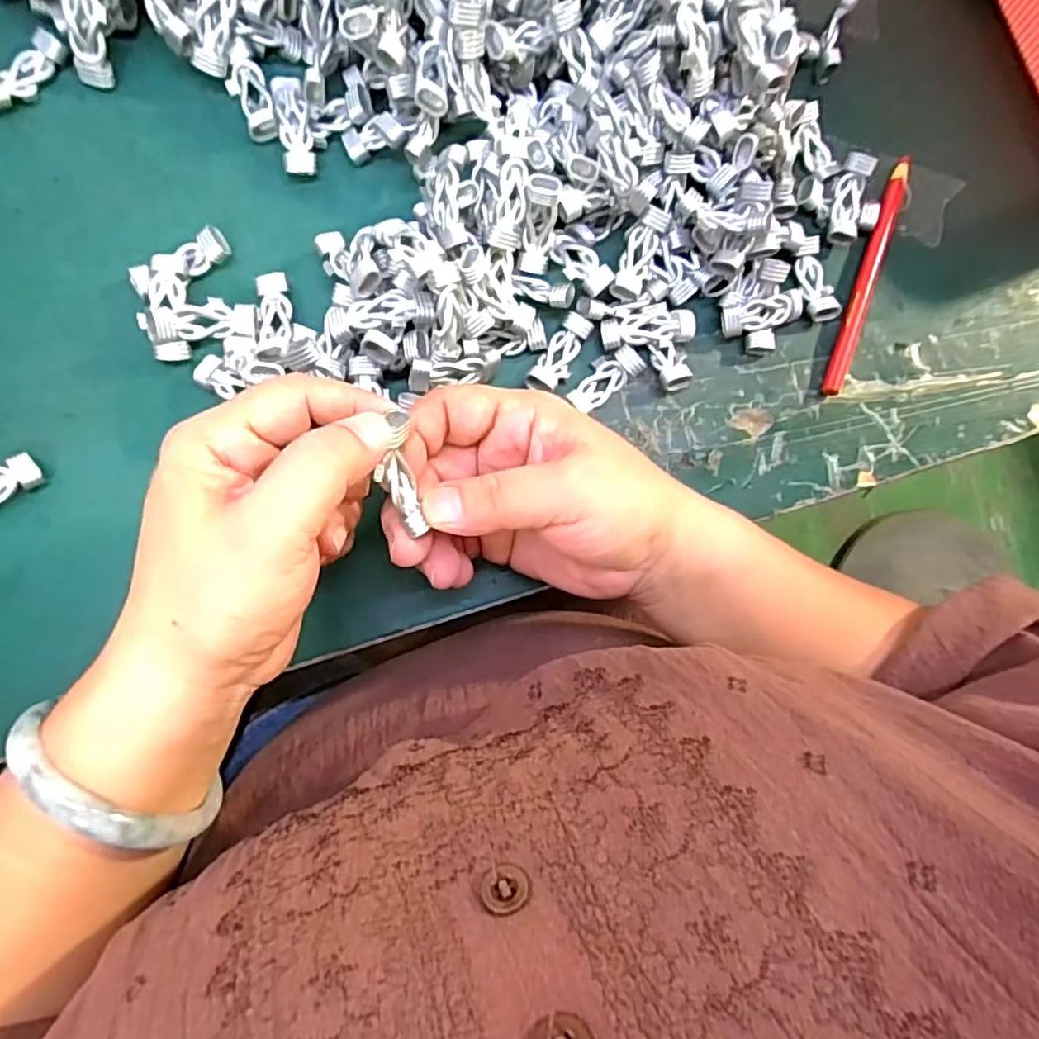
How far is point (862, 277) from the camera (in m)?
0.339
